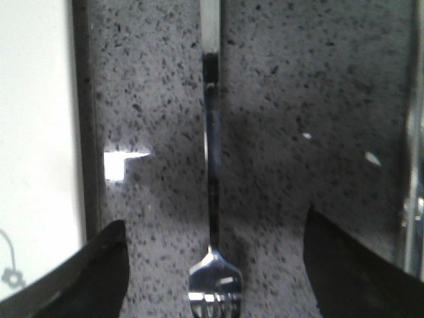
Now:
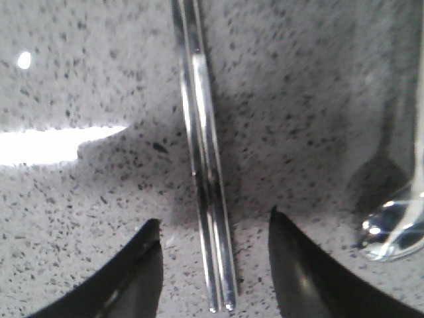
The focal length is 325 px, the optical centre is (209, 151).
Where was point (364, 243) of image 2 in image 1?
out of view
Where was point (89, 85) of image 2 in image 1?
[325, 97]
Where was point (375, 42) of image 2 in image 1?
out of view
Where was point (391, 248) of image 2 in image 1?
out of view
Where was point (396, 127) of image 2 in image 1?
out of view
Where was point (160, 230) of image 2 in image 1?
on the gripper
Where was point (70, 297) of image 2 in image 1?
on the gripper
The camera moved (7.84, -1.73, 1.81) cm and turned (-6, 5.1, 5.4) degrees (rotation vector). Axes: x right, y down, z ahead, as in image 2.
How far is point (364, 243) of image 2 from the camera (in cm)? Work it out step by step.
In image 1: out of view, so can't triangulate
Depth ≈ 15.0 cm
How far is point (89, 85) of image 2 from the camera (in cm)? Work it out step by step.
In image 1: (325, 97)
Lens distortion: small
With the camera's turn undone = (325, 97) rotated by (6, -5.1, -5.4) degrees = (289, 54)
Disparity in x = 289 − 89 = 200 px
Pixels from centre = 289 − 209 = 80 px
Depth = (focal length × move right − pixels from centre × move ahead) ÷ disparity = (325 × 7.84 − 80 × 1.81) ÷ 200 = (2548 − 144.8) ÷ 200 = 2403.2 ÷ 200 = 12.0 cm
